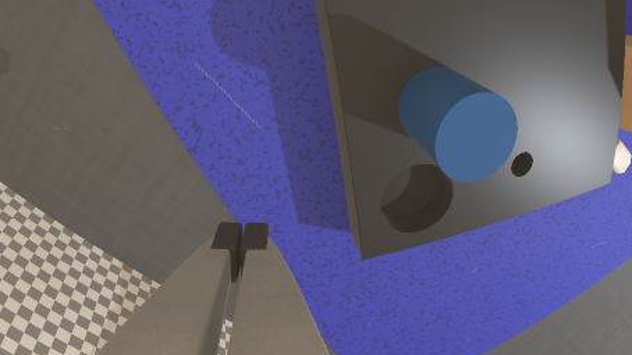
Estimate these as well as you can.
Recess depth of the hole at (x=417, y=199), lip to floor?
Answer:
0.7 inches
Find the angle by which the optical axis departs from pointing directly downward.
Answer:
29 deg
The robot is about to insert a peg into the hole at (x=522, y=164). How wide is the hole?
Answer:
0.6 inches
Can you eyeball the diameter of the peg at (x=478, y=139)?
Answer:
1.4 inches
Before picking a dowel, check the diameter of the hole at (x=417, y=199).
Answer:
1.5 inches
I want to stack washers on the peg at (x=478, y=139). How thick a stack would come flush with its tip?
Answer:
1.6 inches
